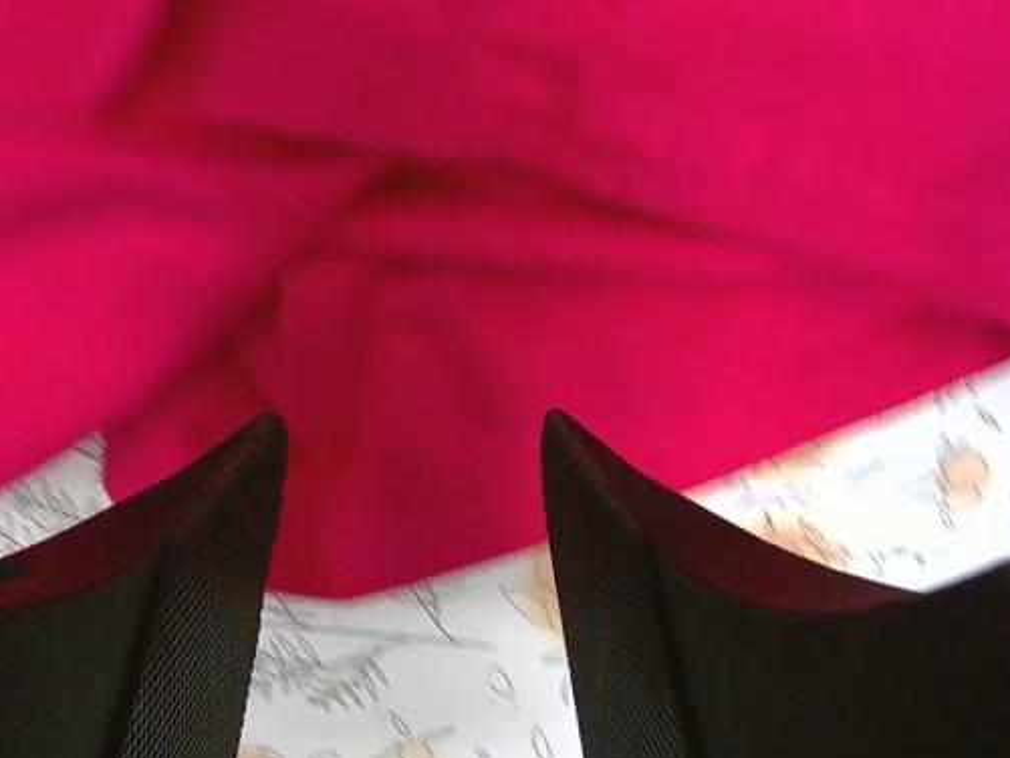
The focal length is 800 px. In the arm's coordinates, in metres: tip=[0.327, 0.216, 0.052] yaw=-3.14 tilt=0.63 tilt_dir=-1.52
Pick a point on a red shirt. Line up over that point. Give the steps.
Red shirt: at (619, 140)
Going straight down, the gripper lands at: (418, 373)
Gap right in the picture ~ 0.042 m
Gap up in the picture ~ 0.052 m
Picture right, in the arm's axes = (cos(yaw), sin(yaw)) = (cos(-3.14), sin(-3.14)) = (-1.000, -0.002)
Picture up, in the arm's axes = (-sin(yaw), cos(yaw)) = (0.002, -1.000)
Move = gap right * picture right + gap up * picture up = 0.042 * (-1.000, -0.002) + 0.052 * (0.002, -1.000) = (-0.042, -0.052) m
Target = tip + move = (0.327, 0.216) + (-0.042, -0.052) = (0.285, 0.164) m
Length of the move = sqrt((-0.042)**2 + (-0.052)**2) = 0.067 m
Lined up before moving (within 0.02 m)? 0.067 >= 0.02, so no
